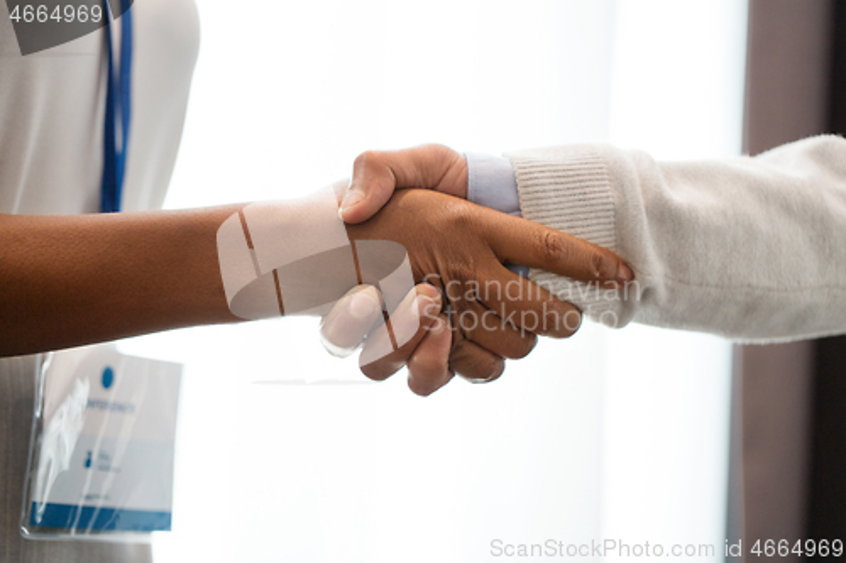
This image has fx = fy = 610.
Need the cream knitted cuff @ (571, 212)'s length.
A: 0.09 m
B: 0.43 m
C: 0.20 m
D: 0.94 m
A

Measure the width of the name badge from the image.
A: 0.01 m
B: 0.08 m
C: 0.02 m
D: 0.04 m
B

